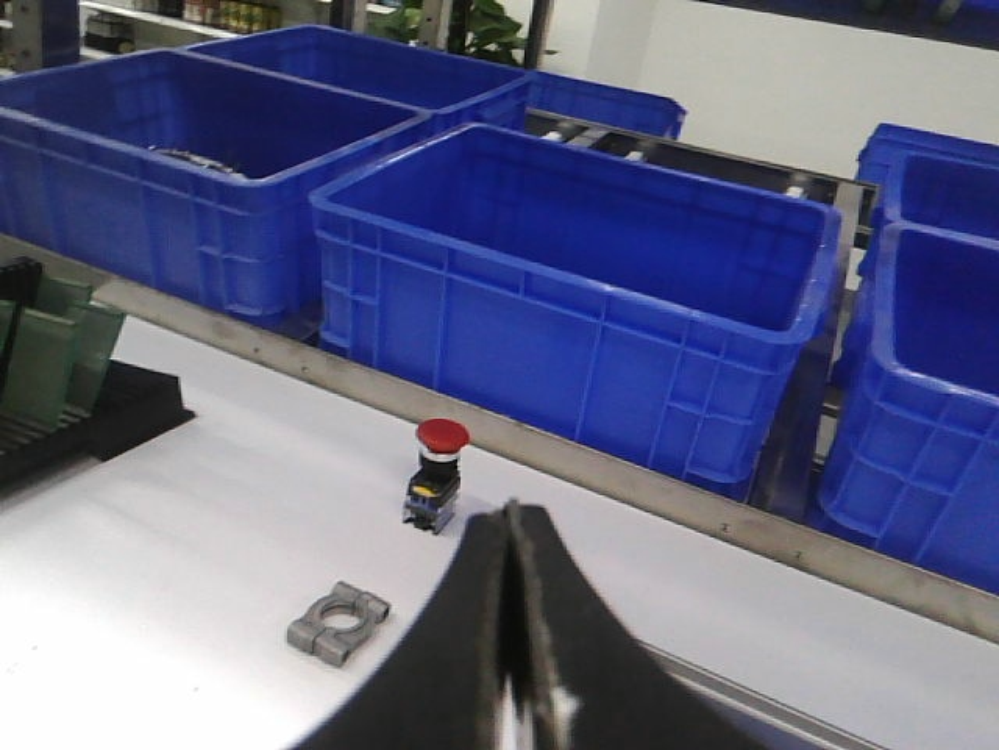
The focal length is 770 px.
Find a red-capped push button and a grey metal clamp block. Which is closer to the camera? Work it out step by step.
Red-capped push button: pixel (445, 436), depth ~ 54.3 cm
Grey metal clamp block: pixel (309, 633), depth ~ 44.4 cm
Depths: 44.4 < 54.3
Closer: grey metal clamp block
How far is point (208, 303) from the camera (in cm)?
77.3
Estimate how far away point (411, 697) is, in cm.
6.9
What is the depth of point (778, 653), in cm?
50.8
